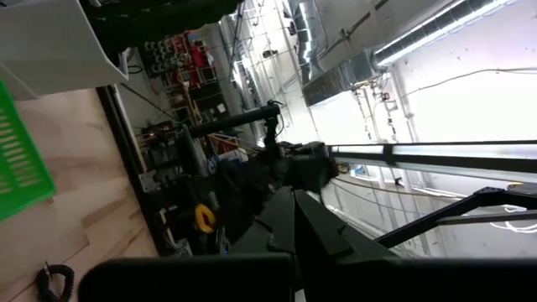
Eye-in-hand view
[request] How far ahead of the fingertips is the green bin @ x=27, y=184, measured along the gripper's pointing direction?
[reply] Around 0.158 meters forward.
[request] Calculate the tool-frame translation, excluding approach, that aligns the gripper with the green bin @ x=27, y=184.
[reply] It's 0.268 meters to the left and 0.072 meters down.
